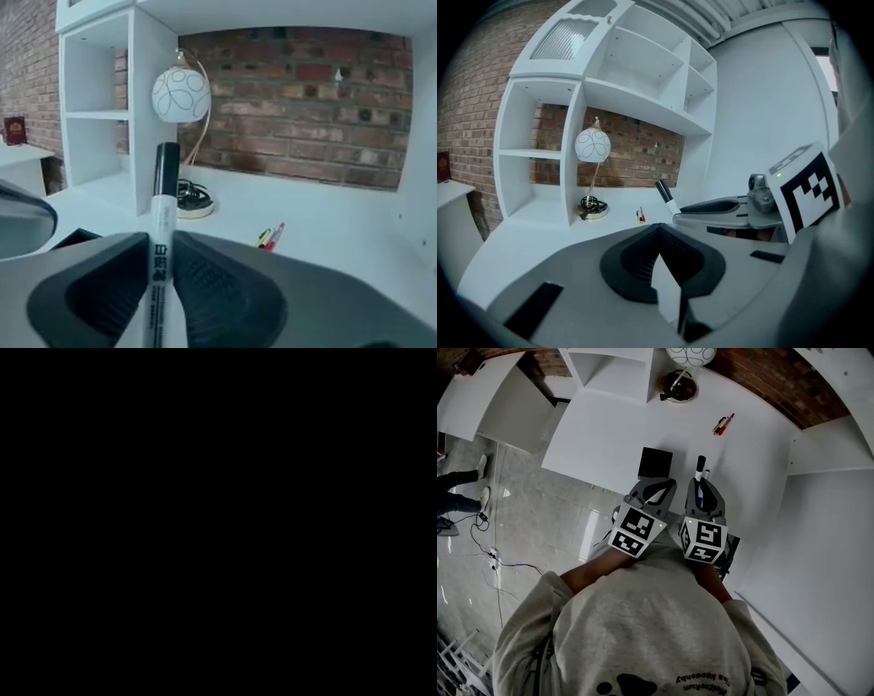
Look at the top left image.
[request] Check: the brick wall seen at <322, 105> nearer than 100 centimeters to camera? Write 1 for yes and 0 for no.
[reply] 1
